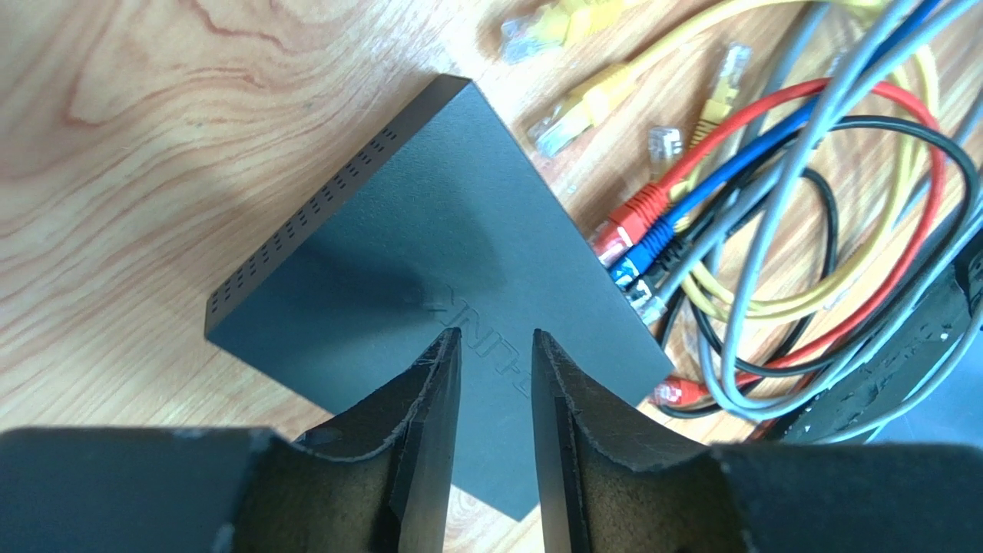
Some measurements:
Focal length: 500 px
lateral offset of the black box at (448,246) from the gripper fingers?
left: 14 mm
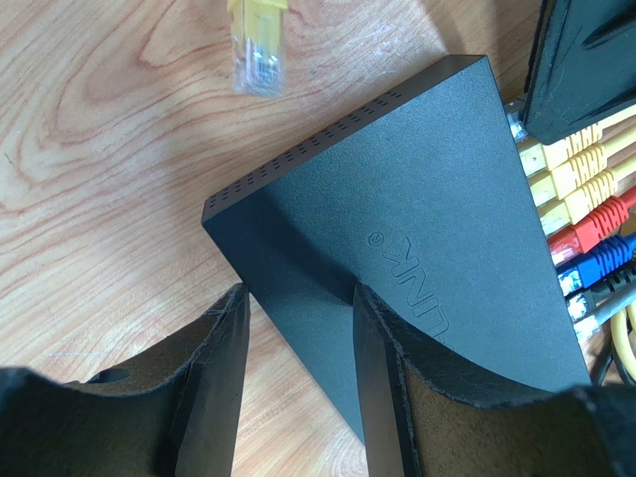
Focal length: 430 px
lateral offset of the yellow connector at (249,30) from the gripper fingers?
left: 17 mm
